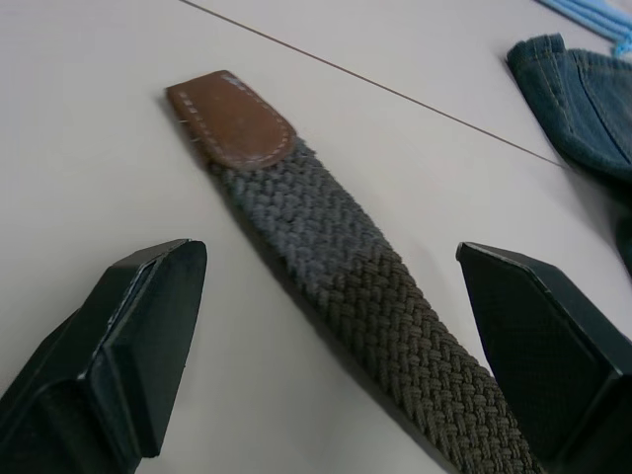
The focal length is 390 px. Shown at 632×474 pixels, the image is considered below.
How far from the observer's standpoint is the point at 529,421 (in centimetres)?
7.1

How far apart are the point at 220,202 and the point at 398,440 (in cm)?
8.1

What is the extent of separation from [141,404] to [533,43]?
0.857 ft

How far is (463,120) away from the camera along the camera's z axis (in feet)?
0.609

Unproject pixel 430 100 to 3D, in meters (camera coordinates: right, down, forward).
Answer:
(0.056, -0.063, 0.180)

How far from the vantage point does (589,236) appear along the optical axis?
0.604ft

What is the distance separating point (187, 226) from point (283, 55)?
84mm

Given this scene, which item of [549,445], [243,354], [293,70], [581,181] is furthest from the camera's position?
[581,181]

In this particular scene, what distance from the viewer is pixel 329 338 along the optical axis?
10.6cm

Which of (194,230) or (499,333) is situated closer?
(499,333)

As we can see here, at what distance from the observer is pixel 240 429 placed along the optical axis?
89 millimetres

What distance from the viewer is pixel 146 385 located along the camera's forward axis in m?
0.063

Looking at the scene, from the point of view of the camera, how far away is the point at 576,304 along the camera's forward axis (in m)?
0.065

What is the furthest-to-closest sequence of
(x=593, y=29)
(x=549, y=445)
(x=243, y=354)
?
(x=593, y=29)
(x=243, y=354)
(x=549, y=445)

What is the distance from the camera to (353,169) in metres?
0.134

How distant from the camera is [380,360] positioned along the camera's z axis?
104 millimetres

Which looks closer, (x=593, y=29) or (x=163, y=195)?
(x=163, y=195)

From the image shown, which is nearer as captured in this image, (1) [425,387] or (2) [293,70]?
(1) [425,387]

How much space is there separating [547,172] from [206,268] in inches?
7.16

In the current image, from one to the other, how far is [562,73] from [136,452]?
26.8 centimetres

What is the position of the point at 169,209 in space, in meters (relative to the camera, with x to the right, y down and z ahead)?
(-0.038, -0.007, 0.106)

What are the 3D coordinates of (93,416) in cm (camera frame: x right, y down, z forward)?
(-3.1, 2.6, 5.5)

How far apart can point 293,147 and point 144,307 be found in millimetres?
73
